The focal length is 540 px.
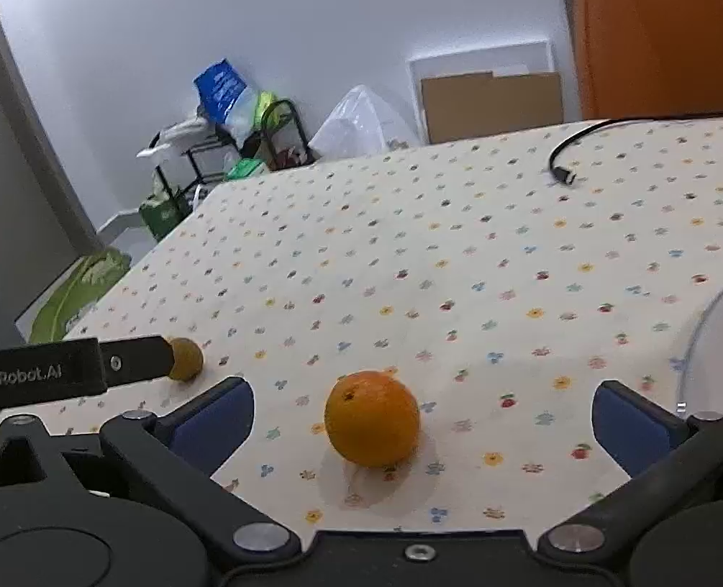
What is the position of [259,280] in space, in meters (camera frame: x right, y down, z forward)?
(-0.075, -0.009, 0.390)

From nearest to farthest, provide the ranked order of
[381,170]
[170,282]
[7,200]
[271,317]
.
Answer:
[271,317] < [170,282] < [381,170] < [7,200]

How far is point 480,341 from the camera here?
0.27 m

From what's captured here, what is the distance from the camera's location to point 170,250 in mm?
490

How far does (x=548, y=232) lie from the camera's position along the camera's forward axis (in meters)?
0.32

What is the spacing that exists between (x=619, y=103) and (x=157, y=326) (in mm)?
437

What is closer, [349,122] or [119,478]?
[119,478]

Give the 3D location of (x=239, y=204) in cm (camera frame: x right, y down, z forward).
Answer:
(-12.3, -8.7, 52.6)

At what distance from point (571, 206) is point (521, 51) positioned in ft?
4.35

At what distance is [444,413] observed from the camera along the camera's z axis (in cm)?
24.1

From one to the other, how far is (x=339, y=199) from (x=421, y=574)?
41.8 cm

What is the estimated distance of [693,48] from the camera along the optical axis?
0.45 m

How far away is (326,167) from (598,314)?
1.119ft

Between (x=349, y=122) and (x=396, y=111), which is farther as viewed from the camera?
(x=396, y=111)

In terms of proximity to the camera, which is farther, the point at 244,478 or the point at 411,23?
the point at 411,23

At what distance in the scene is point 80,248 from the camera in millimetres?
2621

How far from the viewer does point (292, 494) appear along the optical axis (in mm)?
231

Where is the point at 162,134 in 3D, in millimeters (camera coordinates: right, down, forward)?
(-765, -587, 1885)

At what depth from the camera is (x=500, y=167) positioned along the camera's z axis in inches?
16.17

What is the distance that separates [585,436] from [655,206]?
179mm

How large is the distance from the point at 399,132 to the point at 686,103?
3.948 ft

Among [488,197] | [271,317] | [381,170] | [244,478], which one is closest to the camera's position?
[244,478]

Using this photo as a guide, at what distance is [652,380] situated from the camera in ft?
0.68
